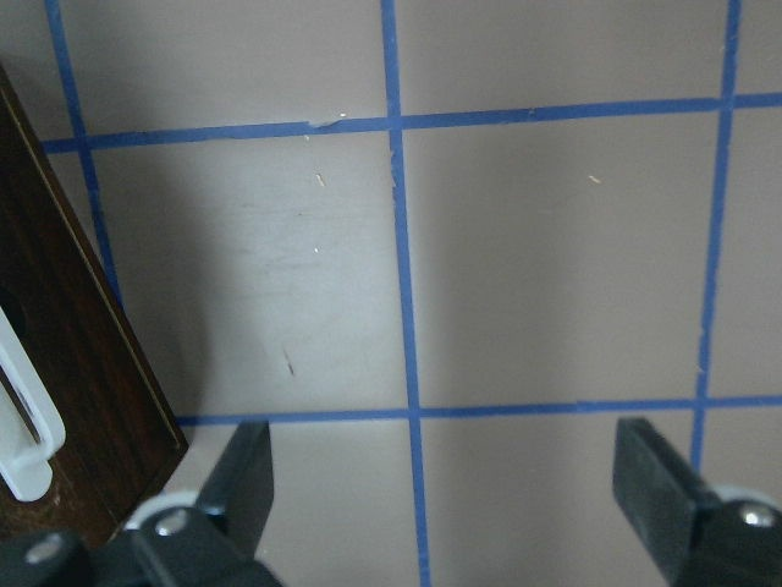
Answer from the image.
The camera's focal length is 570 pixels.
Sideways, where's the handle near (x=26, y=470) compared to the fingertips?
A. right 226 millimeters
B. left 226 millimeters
B
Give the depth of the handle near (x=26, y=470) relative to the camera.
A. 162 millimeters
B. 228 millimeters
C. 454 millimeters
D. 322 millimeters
D
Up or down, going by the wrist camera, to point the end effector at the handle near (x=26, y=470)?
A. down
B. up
A
